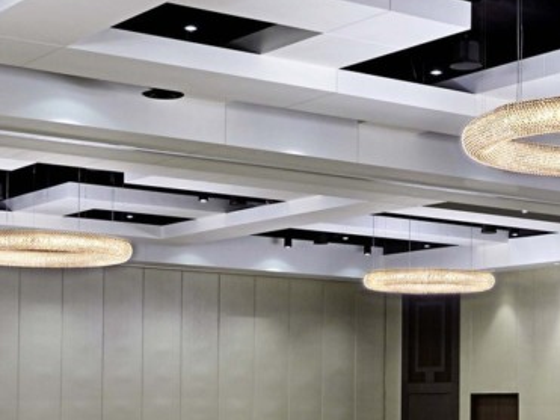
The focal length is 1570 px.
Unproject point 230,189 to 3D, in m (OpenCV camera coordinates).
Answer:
(-0.59, -0.25, 18.70)

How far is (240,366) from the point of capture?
89.9 ft

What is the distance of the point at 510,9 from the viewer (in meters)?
12.0

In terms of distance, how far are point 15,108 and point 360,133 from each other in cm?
371

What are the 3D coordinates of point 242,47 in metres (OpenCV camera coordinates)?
(-0.30, -1.30, 12.58)

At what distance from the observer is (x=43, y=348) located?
2528cm

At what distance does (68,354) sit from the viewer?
2555 cm

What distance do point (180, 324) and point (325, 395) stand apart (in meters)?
3.28

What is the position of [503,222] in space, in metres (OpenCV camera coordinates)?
(3.23, 0.18, 22.77)

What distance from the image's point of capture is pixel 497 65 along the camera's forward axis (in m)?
13.5

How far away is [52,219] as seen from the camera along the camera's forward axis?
22.5 meters

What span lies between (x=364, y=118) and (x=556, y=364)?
11884mm

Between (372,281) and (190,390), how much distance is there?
470 cm

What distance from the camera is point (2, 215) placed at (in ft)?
73.7

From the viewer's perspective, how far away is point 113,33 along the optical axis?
38.4 feet

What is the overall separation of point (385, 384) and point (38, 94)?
658 inches

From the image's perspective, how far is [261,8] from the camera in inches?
426
